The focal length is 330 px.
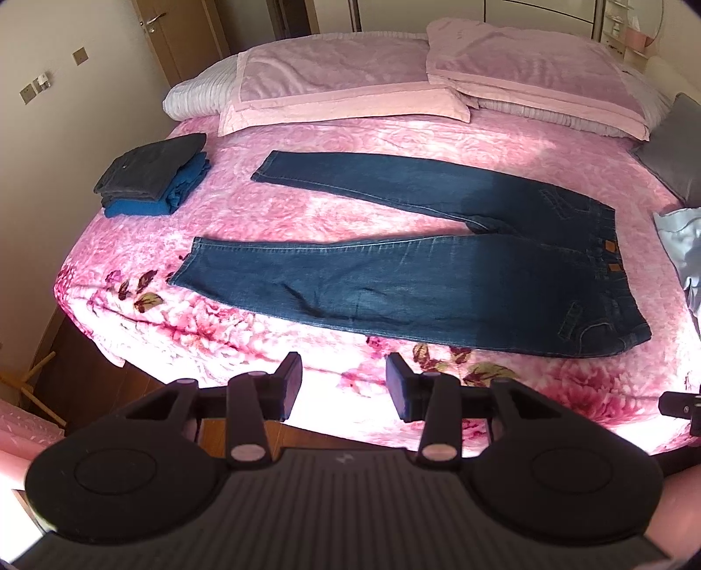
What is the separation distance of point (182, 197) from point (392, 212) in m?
0.544

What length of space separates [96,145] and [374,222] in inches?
71.59

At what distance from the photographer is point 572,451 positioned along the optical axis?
2.00 inches

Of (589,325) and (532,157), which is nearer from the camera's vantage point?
(589,325)

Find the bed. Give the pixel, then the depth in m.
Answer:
(263, 342), 0.510 m

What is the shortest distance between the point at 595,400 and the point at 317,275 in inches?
20.54

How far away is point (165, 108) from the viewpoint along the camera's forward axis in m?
1.027

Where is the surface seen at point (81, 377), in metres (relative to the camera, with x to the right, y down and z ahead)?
(-1.328, 0.481, 1.185)

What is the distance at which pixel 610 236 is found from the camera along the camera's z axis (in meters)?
0.539

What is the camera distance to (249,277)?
59.2 centimetres

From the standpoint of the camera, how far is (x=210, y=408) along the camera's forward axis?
8.4 centimetres

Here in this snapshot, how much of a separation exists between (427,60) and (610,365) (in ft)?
2.941

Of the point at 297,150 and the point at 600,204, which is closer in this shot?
the point at 600,204

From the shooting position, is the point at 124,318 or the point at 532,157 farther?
the point at 532,157

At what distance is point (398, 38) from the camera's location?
90.8cm

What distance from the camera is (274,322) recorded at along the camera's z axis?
0.528 metres

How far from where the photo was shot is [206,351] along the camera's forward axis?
1.691ft

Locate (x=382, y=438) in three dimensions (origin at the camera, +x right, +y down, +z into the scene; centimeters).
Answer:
(5.9, 25.8, 49.2)
